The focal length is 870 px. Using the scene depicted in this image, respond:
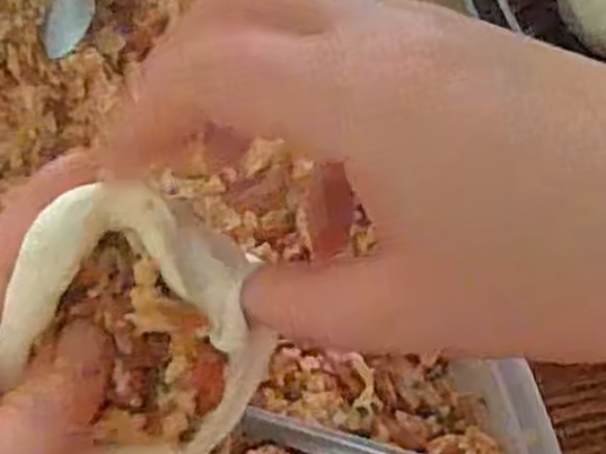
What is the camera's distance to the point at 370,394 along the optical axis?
301mm

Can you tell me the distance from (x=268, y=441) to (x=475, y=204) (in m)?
0.152

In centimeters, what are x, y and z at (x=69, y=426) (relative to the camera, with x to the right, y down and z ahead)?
(-5.4, 4.5, 20.1)

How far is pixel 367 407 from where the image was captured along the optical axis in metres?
0.298

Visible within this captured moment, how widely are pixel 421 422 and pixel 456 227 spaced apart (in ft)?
0.477

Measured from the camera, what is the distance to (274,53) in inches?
6.58

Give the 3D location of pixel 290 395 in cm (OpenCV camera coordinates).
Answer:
(-0.4, 5.8, 30.6)

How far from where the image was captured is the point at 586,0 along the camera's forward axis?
1.168 feet

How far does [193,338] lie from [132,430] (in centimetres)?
2.8

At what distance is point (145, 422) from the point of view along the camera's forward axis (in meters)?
0.210

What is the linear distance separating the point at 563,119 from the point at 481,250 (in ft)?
0.097

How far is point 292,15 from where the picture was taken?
18.1cm

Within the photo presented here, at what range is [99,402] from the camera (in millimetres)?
208

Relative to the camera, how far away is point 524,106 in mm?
167

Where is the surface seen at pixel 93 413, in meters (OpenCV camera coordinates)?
(-0.049, 0.044, 0.206)

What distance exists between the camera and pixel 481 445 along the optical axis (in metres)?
0.280

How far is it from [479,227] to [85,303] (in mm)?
95
